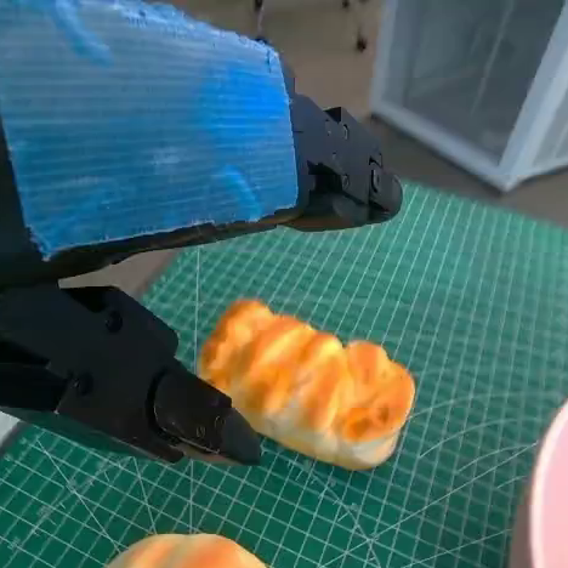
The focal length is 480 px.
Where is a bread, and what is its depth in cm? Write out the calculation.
Location: (334, 401)
Opposite edges: (203, 348), (403, 423)
Apparent size = √((403 - 203)² + (423 - 348)²) = 214 px
True size ≈ 10.2 cm
Distance from the camera = focal length × true size / apparent size = 480 × 10.2 / 214 = 22.9 cm
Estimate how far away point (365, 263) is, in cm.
33.2
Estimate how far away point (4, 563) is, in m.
0.206
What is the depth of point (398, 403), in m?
0.218
